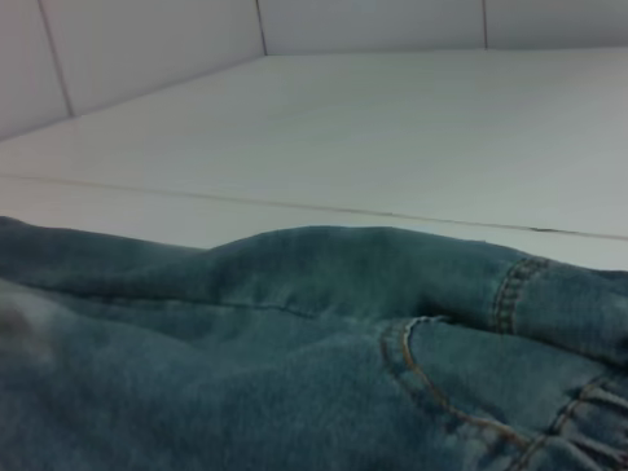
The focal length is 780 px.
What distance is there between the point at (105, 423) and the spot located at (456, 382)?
roughly 13.0 cm
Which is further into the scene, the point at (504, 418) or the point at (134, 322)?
The point at (134, 322), I'd say.
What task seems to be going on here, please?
Possibly handling or folding clothing
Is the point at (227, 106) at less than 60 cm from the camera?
no
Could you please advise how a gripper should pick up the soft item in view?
Pinch a raised fold gently and lift slowly so that the fabric doesn't snag or slip.
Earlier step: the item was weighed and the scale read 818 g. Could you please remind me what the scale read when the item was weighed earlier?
The scale read 818 g.
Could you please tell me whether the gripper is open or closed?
Can't tell; no gripper is visible
